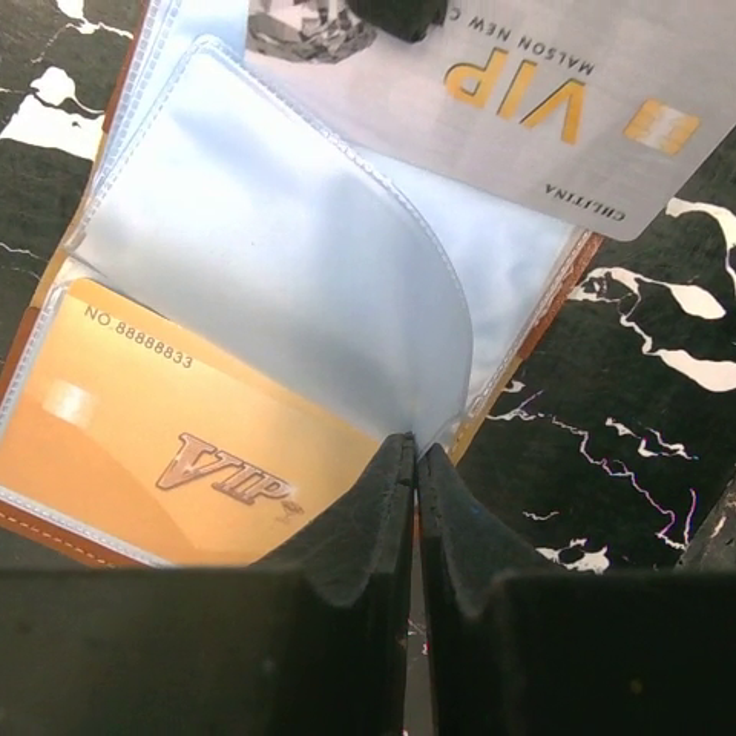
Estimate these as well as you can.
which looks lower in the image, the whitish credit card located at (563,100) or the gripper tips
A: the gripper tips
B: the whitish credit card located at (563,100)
A
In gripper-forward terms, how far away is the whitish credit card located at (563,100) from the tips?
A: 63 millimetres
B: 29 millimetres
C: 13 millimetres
B
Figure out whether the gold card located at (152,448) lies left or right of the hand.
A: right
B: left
B
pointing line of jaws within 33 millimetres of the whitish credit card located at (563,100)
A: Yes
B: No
B
